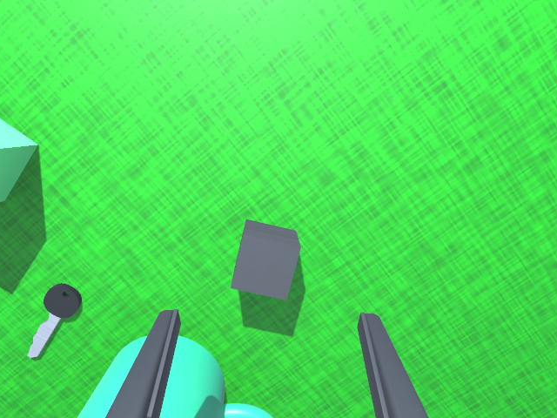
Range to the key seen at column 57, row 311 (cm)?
20.6cm
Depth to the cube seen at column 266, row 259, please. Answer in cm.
17.8cm
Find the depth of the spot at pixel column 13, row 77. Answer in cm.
18.0cm
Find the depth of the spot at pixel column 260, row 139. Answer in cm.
19.2cm
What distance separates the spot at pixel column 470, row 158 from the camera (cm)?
19.9cm
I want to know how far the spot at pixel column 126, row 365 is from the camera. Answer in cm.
19.0cm
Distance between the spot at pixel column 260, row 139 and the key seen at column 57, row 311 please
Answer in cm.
14.9cm
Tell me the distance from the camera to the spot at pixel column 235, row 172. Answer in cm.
19.6cm
